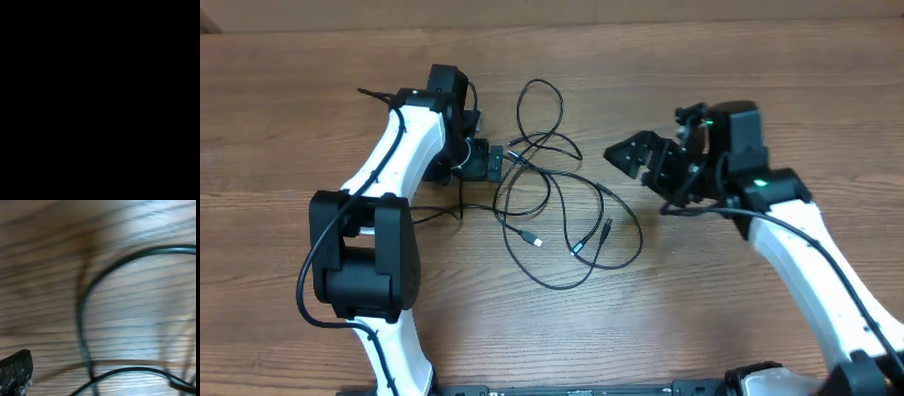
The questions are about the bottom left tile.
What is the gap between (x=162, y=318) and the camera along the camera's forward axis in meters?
0.13

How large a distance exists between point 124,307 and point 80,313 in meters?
0.03

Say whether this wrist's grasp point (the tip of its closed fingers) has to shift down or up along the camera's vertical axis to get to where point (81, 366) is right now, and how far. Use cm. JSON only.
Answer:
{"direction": "down", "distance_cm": 2.3}

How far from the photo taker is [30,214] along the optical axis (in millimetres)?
108

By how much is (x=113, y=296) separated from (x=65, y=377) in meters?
0.09

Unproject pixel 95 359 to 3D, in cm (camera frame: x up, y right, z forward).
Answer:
(-5.0, -0.2, 14.7)

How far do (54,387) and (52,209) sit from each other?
141 millimetres

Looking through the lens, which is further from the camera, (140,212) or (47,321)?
(47,321)

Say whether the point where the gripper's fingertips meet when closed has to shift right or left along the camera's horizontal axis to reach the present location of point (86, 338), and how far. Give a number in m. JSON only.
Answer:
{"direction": "left", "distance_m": 0.021}

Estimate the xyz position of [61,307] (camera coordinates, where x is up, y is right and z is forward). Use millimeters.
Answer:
(-7, -26, 130)

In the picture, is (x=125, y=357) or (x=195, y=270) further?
(x=125, y=357)

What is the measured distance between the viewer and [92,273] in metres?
0.12

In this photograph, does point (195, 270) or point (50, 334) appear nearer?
point (195, 270)

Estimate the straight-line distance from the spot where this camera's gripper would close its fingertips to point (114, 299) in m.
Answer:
0.04

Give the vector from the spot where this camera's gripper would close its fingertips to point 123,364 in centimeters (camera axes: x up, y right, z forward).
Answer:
(-2.3, 1.0, 5.4)

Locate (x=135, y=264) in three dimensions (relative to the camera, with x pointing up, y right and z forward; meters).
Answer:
(0.022, 0.025, 0.115)

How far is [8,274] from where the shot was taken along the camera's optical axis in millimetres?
123

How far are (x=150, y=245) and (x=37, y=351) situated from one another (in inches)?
4.56

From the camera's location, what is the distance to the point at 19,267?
12.1 centimetres

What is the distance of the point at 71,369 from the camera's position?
152mm

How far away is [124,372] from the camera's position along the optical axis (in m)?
0.15

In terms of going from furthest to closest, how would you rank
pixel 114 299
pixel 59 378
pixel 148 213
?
1. pixel 59 378
2. pixel 114 299
3. pixel 148 213

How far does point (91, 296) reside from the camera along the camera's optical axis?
12.6cm

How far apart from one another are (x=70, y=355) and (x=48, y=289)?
0.189 feet

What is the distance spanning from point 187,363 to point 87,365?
0.09m

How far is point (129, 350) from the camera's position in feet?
0.47

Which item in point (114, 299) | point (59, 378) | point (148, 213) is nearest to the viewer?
point (148, 213)
